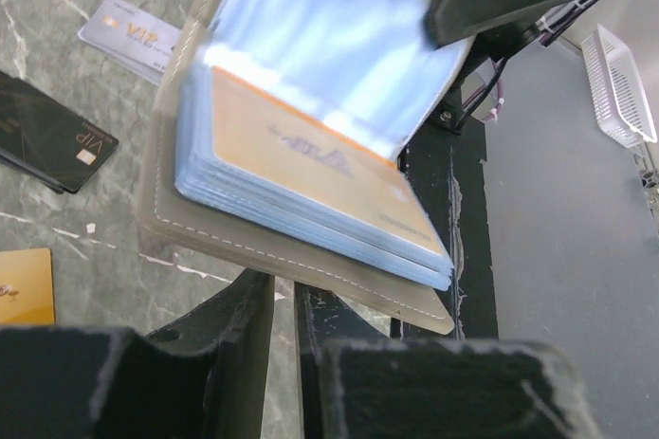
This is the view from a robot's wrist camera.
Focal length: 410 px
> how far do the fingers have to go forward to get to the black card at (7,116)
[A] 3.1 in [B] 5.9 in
B
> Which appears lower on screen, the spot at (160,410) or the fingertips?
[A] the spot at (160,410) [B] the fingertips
A
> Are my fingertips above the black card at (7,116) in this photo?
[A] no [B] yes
A
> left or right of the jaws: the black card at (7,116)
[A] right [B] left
B
